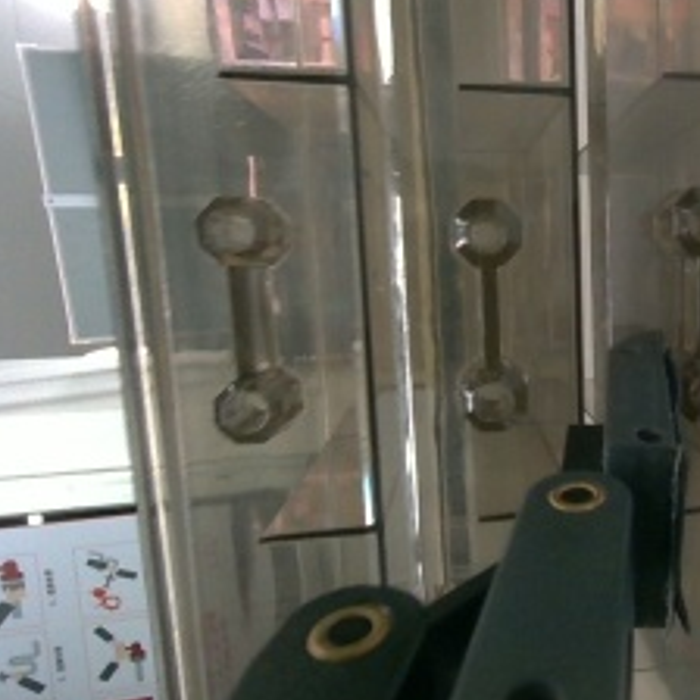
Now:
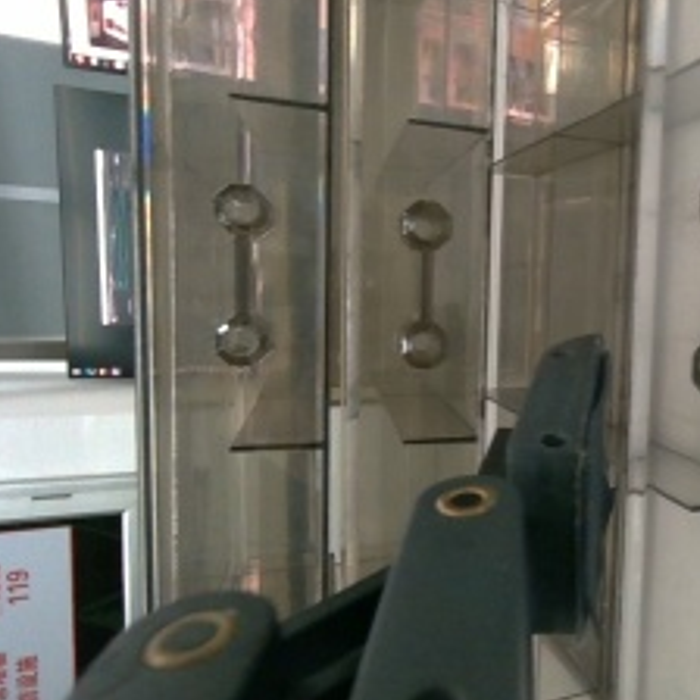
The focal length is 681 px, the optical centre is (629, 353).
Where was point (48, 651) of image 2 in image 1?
hidden
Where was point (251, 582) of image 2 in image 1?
hidden
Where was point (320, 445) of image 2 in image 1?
[371, 528]
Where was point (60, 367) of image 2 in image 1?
hidden
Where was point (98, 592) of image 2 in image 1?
hidden
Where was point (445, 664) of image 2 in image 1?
on the gripper
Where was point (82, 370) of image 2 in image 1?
hidden
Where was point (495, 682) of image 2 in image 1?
on the gripper
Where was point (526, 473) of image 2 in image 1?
on the gripper
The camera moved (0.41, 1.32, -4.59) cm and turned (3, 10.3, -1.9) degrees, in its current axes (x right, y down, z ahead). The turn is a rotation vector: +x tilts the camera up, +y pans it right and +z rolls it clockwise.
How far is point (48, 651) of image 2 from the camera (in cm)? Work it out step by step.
In image 1: hidden, so can't triangulate
Depth ≈ 107.2 cm
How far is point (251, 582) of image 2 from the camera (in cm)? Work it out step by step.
In image 1: hidden, so can't triangulate
Depth ≈ 14.4 cm
